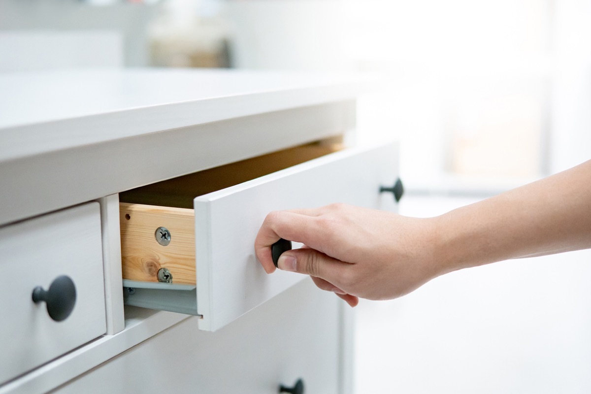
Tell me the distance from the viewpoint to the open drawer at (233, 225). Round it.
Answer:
~0.81 metres
